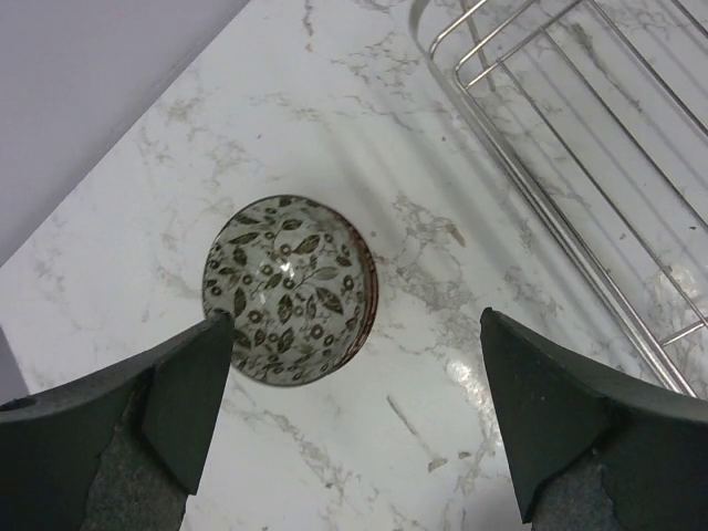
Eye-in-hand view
lateral gap from the jaws to the rack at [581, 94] (inches; use signs: + is right)	6
the patterned bowl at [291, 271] lateral displacement from the fingertips (inches; positive means right)	-2
remaining TCP advance to the rack (inches)	7
